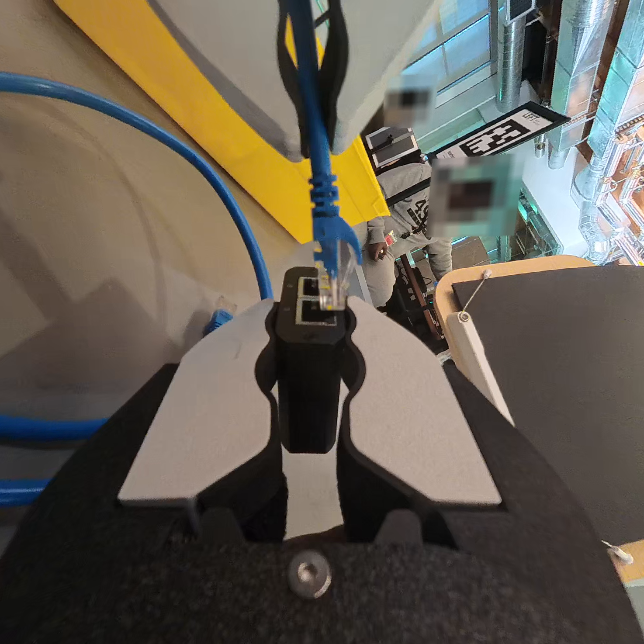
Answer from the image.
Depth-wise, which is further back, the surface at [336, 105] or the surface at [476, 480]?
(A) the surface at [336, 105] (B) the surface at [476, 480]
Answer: A
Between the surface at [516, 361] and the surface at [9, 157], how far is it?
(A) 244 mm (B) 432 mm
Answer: B
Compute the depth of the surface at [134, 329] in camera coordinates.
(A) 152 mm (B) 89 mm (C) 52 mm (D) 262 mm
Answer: A
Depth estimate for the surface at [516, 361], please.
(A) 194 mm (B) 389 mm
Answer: B
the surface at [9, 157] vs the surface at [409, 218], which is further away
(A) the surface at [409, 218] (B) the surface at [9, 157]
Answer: A
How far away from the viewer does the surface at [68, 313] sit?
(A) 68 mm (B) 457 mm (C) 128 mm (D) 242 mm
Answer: C
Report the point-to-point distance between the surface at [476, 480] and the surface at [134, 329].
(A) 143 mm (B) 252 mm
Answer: A
